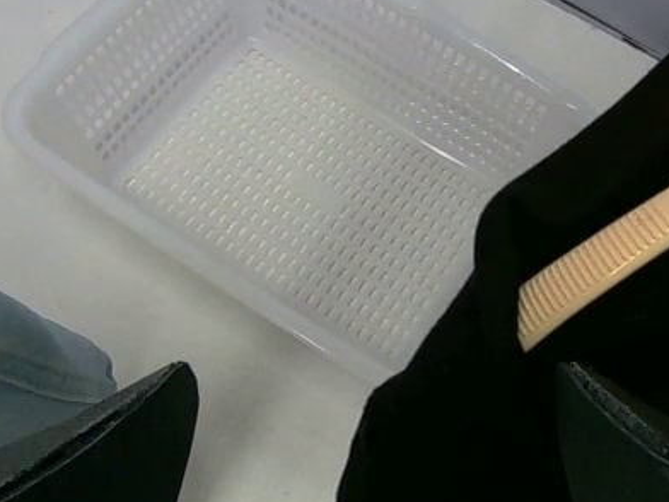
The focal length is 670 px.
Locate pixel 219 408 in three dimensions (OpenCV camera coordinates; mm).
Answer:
(-83, 115, 489)

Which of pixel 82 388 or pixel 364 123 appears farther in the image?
pixel 364 123

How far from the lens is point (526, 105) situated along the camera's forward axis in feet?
1.679

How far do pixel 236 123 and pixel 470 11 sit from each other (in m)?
0.259

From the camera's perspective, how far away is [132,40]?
51.9 cm

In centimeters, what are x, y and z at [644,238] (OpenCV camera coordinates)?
(6.6, -0.3, 13.7)

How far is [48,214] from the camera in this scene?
0.544 metres

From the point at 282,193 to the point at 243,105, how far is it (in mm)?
91

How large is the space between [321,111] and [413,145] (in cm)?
8.5

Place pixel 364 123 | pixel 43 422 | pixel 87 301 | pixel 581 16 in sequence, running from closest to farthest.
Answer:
pixel 43 422
pixel 87 301
pixel 364 123
pixel 581 16

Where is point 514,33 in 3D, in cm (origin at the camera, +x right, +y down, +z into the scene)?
(17.5, -21.0, 65.0)

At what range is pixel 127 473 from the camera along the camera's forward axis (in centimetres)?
11.3

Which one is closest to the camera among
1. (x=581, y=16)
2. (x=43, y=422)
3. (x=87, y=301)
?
(x=43, y=422)

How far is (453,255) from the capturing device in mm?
545

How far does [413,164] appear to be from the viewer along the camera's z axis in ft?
1.892

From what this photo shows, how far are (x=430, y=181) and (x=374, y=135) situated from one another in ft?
0.209

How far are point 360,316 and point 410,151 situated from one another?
157 millimetres

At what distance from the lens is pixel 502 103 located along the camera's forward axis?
523 mm

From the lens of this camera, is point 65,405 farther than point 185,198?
No

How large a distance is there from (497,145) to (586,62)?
0.561ft

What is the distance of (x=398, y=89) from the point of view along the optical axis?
0.573 meters

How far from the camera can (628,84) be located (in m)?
0.636

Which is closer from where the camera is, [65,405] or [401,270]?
[65,405]
